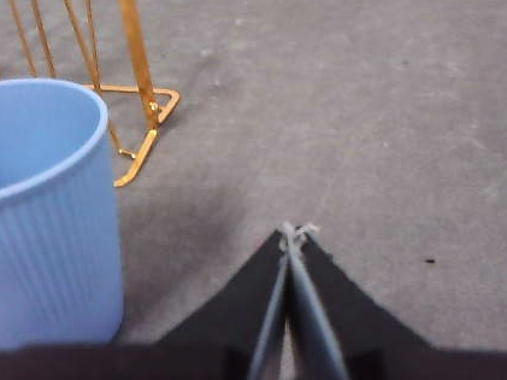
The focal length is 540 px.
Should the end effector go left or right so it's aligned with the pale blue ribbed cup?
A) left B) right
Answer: A
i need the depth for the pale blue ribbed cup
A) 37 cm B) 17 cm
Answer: B
